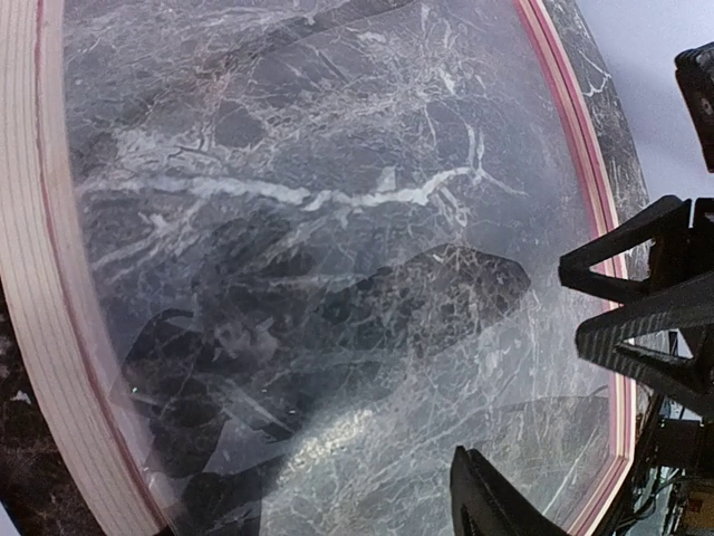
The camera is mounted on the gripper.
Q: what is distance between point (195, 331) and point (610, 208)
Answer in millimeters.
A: Around 284 mm, point to point.
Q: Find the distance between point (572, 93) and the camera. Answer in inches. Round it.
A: I'd estimate 10 in.
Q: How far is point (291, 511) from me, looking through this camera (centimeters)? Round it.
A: Approximately 11 cm.
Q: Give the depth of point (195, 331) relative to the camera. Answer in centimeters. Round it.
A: 10 cm from the camera.
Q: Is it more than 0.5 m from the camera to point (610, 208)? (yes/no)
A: No.
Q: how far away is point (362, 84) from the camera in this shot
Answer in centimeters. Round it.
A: Its depth is about 14 cm.
